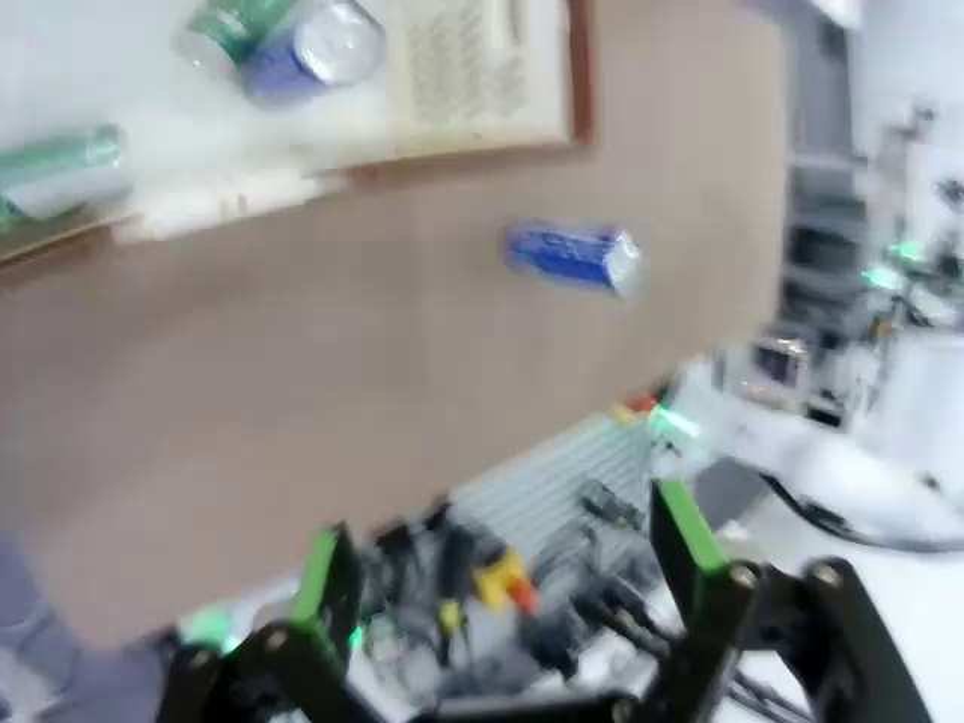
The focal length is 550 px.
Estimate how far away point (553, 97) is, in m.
0.270
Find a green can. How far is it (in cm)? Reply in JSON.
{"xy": [238, 23], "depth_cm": 29.6}
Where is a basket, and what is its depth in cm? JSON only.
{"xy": [577, 76], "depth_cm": 26.4}
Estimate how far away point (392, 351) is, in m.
0.483
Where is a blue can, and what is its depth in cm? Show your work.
Location: (574, 258)
Endpoints: (566, 281), (579, 230)
Span in pixels = sqrt((579 - 566)**2 + (281 - 230)**2) = 53 px
Physical span ~ 4.7 cm
Depth = focal length * physical span / span in pixels = 550 * 4.7 / 53 = 48.8 cm
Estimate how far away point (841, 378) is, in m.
2.650
